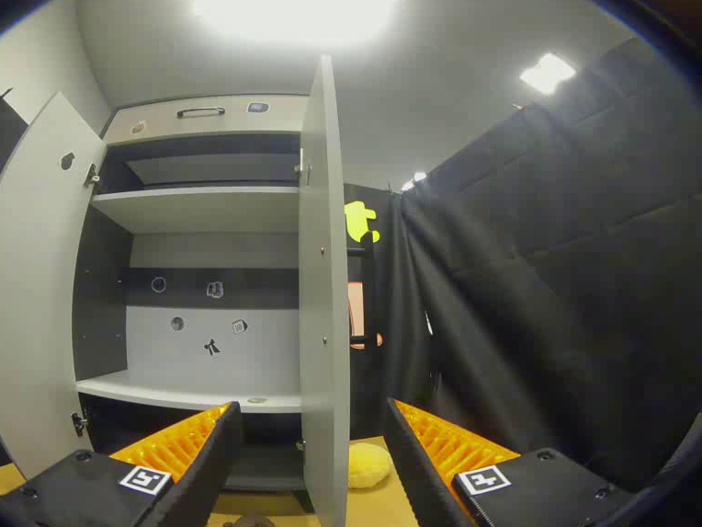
Is point column 92, row 266 nearer than 30 inches to the camera or not?
Answer:
Yes
Taking the shoe cabinet at pixel column 203, row 292 as the closer one, how much farther is point column 526, row 147? (Unit: inches) Round it. Answer in a sentence.
Answer:
Point column 526, row 147 is 6 inches farther back.
What's the spatial distance between point column 264, row 466 and the shoe cabinet at pixel column 203, row 292? (Unit: inches) Round it. Tell me briefly.
Answer:
Close to 20 inches.
Seen from the camera, which is farther off, point column 261, row 242 or point column 290, row 77? Answer in a sentence.
Answer:
Point column 261, row 242, it's more distant.
How far is point column 290, row 77 to point column 155, row 201? (Unit: inches) Round it. Answer in a sentence.
Answer:
That's roughly 17 inches.
Please tell me the depth of point column 155, row 201 as seen from the camera. (Unit: inches) Round it. Answer in a sentence.
Answer:
Point column 155, row 201 sits about 20 inches away.
Could you estimate how far point column 198, row 453 is from the camera? (Unit: inches) Round it. Answer in a sentence.
Answer:
I'd estimate 3 inches.
Find the depth of point column 264, row 466. (Unit: inches) Round it. Tell me briefly.
Answer:
Approximately 18 inches.
